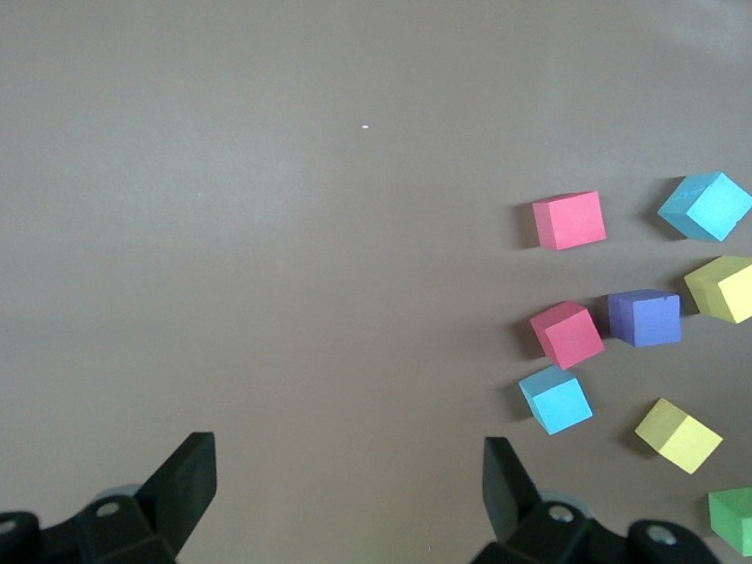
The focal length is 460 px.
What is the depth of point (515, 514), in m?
0.117
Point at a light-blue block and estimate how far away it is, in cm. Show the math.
Location: (555, 396)
Edge pixels: (542, 370), (569, 425)
Size in the image = sqrt((569 - 542)^2 + (425 - 370)^2) = 61 px
Real size ≈ 7.9 cm
Distance from the camera = focal length * real size / size in the image = 460 * 7.9 / 61 = 59.6 cm
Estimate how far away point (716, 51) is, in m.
0.570
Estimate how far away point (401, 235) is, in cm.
60.4
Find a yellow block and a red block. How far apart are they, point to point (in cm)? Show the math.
Yellow block: at (719, 284), depth ≈ 55.5 cm
Red block: at (565, 329), depth ≈ 56.5 cm
Difference in the image plane ≈ 19.5 cm
Depth difference = 56.5 - 55.5 = 1.0 cm
Total distance = sqrt(difference in the image plane^2 + depth difference^2) = sqrt(19.5^2 + 1.0^2) = 19.5 cm
